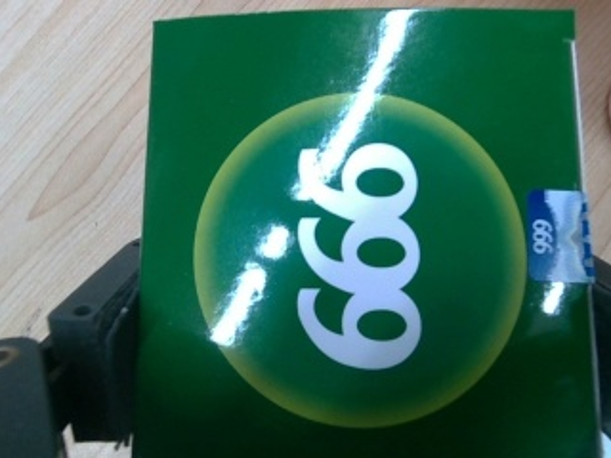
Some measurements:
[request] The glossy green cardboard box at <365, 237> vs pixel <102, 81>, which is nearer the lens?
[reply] The glossy green cardboard box at <365, 237>
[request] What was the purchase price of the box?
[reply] The photo cannot show this.
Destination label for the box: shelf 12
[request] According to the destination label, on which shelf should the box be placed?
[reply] Shelf 12.
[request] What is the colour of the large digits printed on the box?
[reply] The large digits are white.
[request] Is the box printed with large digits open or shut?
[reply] The box is shut.
